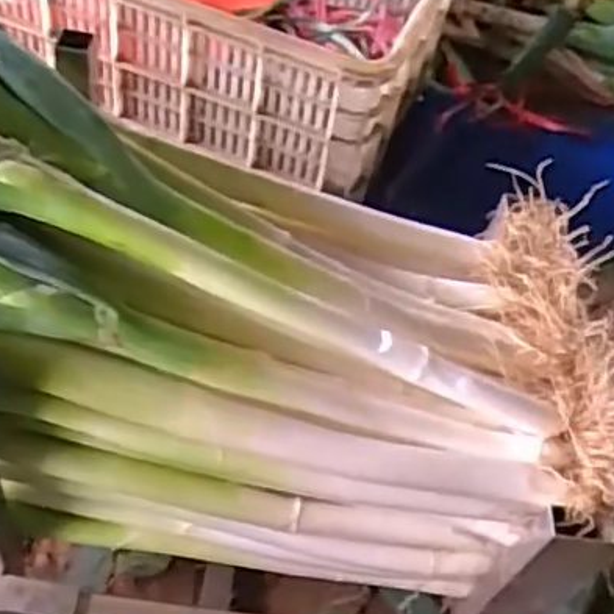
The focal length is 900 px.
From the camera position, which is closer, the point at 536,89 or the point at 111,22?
the point at 111,22

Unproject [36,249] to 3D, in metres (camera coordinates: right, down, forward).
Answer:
(-0.147, -0.032, 0.484)

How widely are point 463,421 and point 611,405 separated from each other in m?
0.09

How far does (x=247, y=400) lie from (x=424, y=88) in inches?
31.41

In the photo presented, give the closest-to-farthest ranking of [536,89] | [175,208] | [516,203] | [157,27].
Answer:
[175,208] → [516,203] → [157,27] → [536,89]

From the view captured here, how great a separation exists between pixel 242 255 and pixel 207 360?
6.9 centimetres

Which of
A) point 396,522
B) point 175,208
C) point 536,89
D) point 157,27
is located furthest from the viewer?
point 536,89

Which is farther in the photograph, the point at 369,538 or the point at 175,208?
the point at 369,538

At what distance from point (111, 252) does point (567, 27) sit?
0.94 m

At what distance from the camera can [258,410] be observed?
1.753 feet

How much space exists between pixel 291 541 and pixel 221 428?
0.12 m

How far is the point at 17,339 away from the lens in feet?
1.58

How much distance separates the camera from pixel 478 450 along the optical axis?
56.3 centimetres

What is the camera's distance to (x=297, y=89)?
897 millimetres

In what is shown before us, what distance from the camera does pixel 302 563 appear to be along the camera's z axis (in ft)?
2.04

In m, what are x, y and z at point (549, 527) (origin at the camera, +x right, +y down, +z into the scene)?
(0.150, 0.136, 0.562)

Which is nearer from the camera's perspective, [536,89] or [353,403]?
[353,403]

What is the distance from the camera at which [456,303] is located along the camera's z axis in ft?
2.22

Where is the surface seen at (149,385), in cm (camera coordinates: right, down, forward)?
(-9.0, 4.5, 51.3)

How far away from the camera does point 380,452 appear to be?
0.55 m

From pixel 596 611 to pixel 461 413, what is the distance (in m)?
0.38

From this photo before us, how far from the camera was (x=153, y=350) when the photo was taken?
50.6 cm

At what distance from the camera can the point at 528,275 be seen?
654 millimetres
